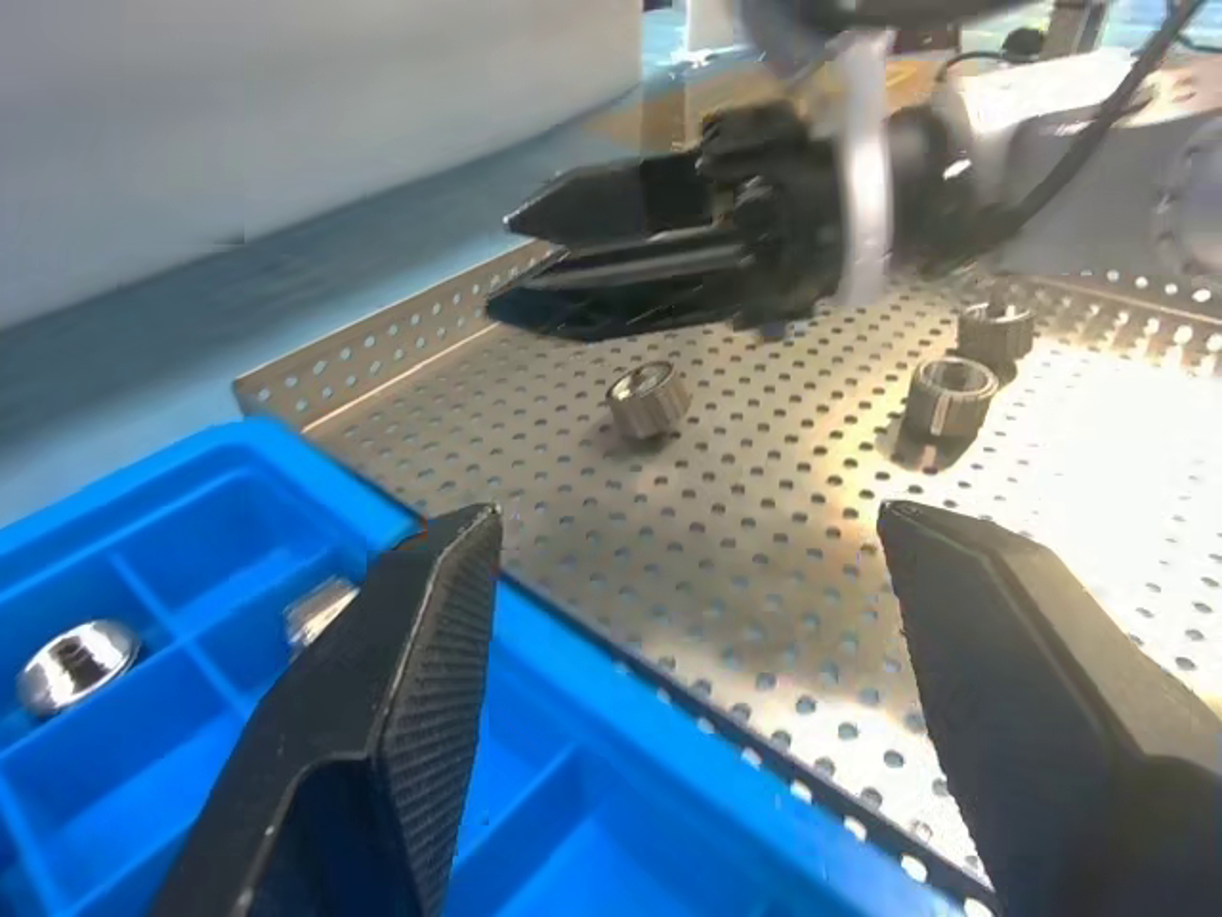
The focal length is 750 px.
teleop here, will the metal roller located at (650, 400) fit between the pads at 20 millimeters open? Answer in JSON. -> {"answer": false}
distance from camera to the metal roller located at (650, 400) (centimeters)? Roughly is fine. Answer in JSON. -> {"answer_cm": 34}
